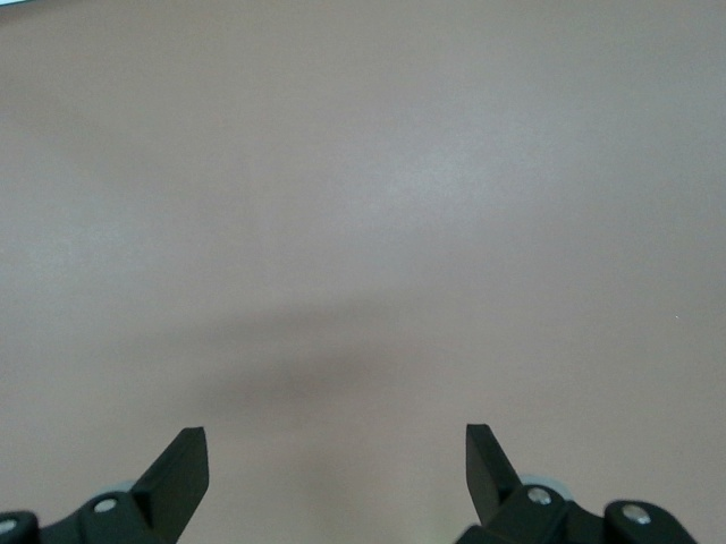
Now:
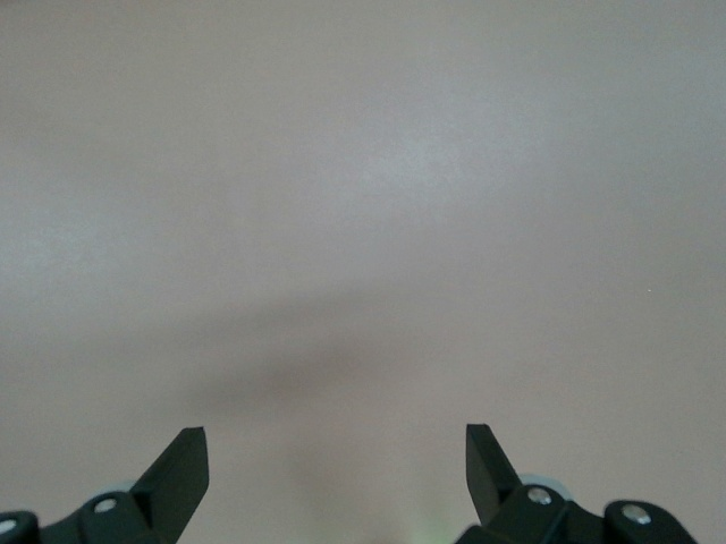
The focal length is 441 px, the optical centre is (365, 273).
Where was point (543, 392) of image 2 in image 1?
[563, 415]
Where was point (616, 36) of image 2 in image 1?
[651, 59]
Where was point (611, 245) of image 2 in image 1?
[639, 269]
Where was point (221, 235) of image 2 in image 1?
[246, 241]
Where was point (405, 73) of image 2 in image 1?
[436, 88]
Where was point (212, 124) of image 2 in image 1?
[243, 132]
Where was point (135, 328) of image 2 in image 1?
[156, 329]
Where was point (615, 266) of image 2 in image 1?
[641, 291]
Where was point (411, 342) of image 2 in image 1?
[430, 358]
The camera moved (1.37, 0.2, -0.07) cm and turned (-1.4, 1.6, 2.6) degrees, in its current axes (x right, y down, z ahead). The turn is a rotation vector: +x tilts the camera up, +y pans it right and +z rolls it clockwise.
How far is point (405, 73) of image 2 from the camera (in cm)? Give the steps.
Same point in image 1: (436, 88)
Lens distortion: small
Corrected for the turn = (436, 88) rotated by (1.4, -1.6, -2.6) degrees = (415, 73)
Disparity in x = 415 − 405 = 10 px
Pixels from centre = 415 − 365 = 50 px
Depth = (focal length × move right − pixels from centre × move ahead) / disparity = (441 × 1.37 − 50 × (-0.07)) / 10 = (604.17 − (-3.5)) / 10 = 607.67 / 10 = 60.8 cm
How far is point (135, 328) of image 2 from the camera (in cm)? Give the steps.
Same point in image 1: (156, 329)
Lens distortion: small
Corrected for the turn = (156, 329) rotated by (1.4, -1.6, -2.6) degrees = (144, 329)
Disparity in x = 144 − 135 = 9 px, too small to triangulate
Estimated depth ≈ 65.7 cm
